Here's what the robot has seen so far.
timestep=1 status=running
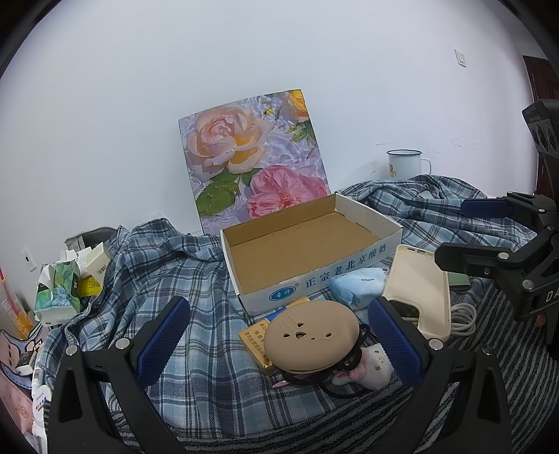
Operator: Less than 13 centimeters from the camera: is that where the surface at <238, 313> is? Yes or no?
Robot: no
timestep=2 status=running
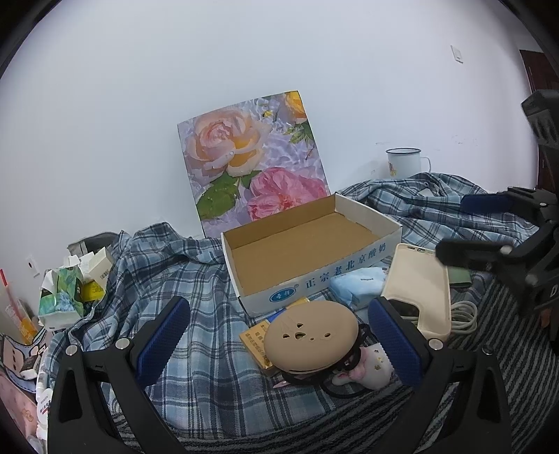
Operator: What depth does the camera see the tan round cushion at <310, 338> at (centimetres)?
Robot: 15.7
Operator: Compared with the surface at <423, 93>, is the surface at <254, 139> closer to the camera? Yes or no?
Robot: yes
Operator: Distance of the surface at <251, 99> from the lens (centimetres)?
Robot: 42.5
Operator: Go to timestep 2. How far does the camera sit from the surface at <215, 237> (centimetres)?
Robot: 46.2
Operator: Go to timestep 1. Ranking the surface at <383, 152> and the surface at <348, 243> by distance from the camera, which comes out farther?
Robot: surface at <383, 152>
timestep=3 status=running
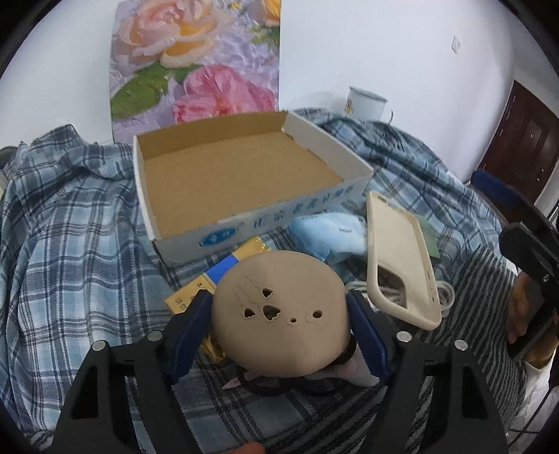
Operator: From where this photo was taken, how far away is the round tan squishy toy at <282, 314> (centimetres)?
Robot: 10.4
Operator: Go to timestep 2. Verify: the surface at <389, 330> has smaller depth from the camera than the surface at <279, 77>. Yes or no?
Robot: yes
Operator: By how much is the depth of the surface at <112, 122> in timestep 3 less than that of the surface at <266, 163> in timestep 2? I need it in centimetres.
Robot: 22.1
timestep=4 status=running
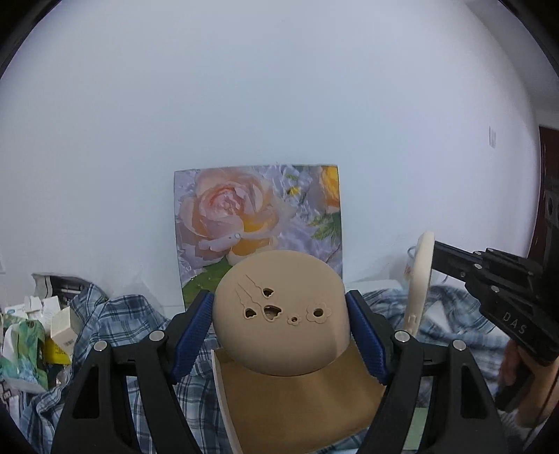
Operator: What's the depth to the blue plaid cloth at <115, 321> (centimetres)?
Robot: 26.4
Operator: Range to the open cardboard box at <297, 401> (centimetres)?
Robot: 22.9
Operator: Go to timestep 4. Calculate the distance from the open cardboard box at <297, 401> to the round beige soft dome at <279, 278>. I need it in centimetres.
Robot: 23.1
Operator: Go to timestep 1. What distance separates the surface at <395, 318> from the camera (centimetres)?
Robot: 8.0
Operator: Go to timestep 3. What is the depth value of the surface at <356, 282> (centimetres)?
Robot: 16.3
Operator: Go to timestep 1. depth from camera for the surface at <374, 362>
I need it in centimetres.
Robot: 13.4
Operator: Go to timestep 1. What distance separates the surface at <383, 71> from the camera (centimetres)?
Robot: 47.8
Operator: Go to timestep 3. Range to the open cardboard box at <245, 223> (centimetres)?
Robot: 15.9
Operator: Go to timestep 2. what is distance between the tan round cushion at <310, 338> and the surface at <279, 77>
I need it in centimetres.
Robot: 57.1
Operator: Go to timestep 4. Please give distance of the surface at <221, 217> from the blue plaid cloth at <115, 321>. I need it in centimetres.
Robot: 26.6
